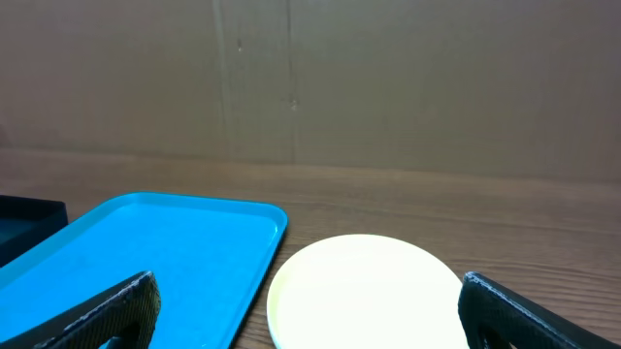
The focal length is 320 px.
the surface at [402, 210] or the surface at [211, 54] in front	the surface at [402, 210]
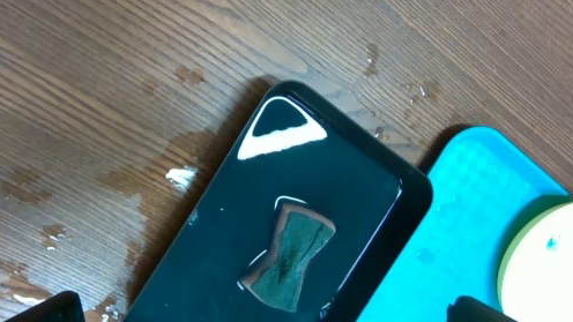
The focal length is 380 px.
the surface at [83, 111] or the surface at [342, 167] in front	the surface at [83, 111]
